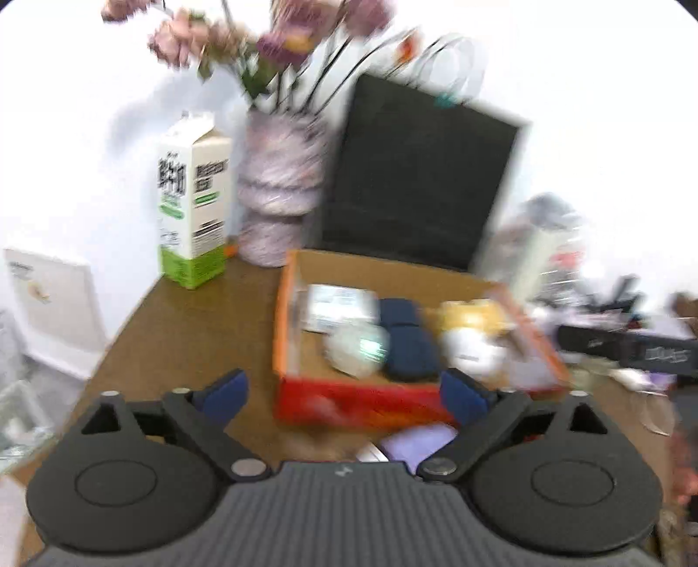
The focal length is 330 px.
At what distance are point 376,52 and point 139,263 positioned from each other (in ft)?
2.091

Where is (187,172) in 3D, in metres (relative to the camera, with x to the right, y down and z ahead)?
(-0.182, -0.138, 0.326)

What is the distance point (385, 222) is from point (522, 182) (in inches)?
12.14

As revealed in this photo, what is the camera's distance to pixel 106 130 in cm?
45.8

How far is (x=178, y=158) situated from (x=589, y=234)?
31.51 inches

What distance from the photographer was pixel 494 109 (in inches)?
18.23

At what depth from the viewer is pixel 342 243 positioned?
19.20 inches

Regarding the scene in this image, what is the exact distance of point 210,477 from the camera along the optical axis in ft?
0.174

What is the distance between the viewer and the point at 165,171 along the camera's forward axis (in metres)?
0.341

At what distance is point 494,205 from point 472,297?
0.152 meters

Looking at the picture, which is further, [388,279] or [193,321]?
[388,279]

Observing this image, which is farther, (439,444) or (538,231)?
(538,231)

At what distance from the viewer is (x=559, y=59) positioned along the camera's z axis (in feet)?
1.275

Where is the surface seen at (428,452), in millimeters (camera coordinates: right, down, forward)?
(73, 141, 258)

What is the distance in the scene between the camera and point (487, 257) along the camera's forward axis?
0.627 meters

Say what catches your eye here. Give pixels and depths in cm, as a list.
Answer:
- crinkled plastic ball [357, 350]: 33.1 cm

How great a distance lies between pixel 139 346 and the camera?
1.020ft

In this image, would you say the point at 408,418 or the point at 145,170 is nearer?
the point at 408,418
